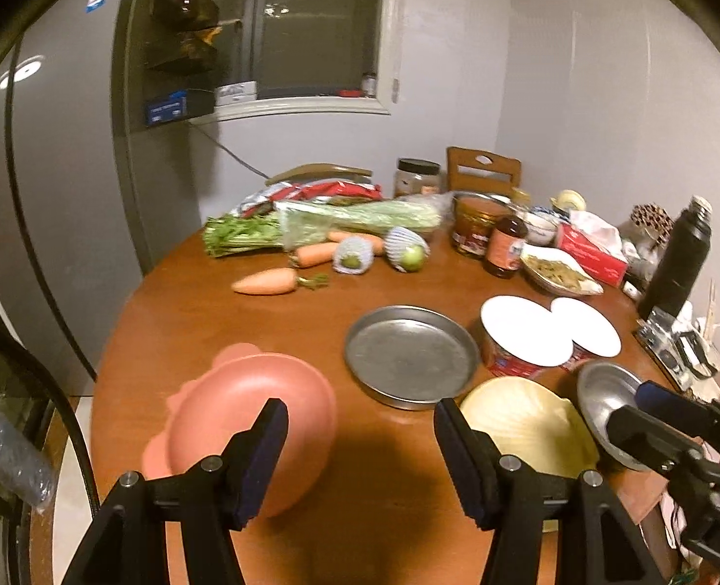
500 millimetres — is the spot at <148, 350> closer than that to the camera?
[1] Yes [2] No

[1] Yes

2000 millimetres — is the spot at <559, 130> closer than that to the camera?
[1] Yes [2] No

[1] Yes

500 millimetres — is the spot at <118, 281> closer than that to the camera?
[1] No [2] Yes

[1] No

80 millimetres — is the spot at <139, 465> closer than that to the camera?
[1] No [2] Yes

[1] No

40 millimetres — is the spot at <573, 498> closer than that to the camera?
[1] Yes [2] No

[2] No

200 millimetres — is the spot at <523, 237> closer than that to the camera?
[1] No [2] Yes

[1] No

What's the 3D distance the spot at <139, 465> to the spot at <559, 130>?
[1] 1068 millimetres [2] 1543 millimetres

[2] 1543 millimetres

What is the distance between the camera and the spot at <131, 418>?
[1] 141 millimetres [2] 95 millimetres [3] 311 millimetres [4] 209 millimetres

[4] 209 millimetres

